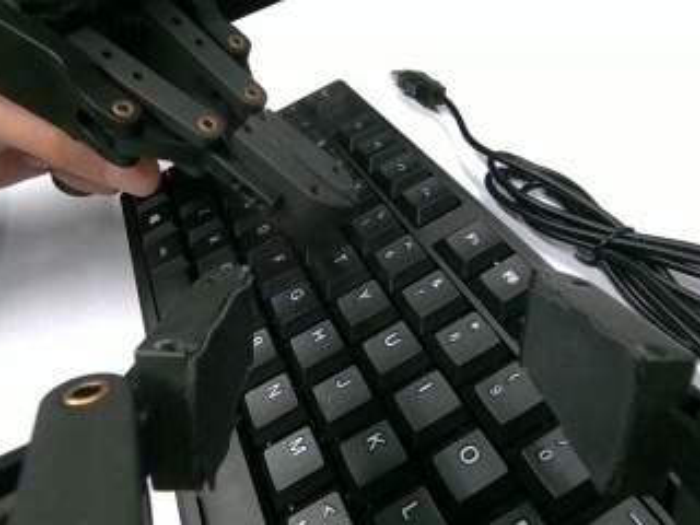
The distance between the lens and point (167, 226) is 20 centimeters.
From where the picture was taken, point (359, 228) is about 17 centimeters away.
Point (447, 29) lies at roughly 29 centimeters from the camera.
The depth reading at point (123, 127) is 13 centimeters.
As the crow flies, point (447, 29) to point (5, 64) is 24 centimeters.
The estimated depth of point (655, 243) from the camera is 15 centimeters.
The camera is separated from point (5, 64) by 13 centimeters.
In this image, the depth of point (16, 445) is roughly 17 centimeters.
